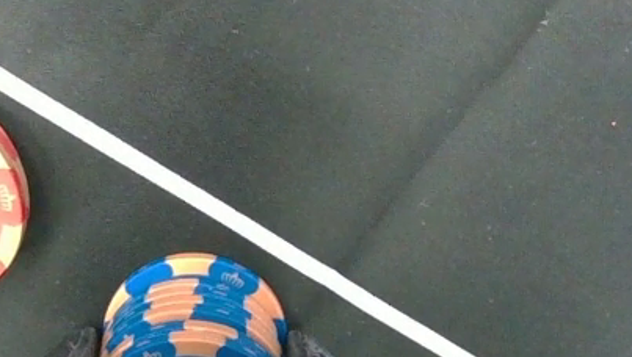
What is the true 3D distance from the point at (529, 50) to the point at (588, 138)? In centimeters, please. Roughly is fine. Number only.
2

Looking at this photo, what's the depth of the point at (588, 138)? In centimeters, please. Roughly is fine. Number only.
14

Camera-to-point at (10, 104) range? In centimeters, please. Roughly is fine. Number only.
13

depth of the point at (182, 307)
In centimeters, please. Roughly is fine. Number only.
12

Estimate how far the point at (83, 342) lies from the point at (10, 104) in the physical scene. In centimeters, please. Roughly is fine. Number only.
5

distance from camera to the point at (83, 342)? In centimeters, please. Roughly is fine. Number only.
13

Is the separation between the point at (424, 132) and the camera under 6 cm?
No.

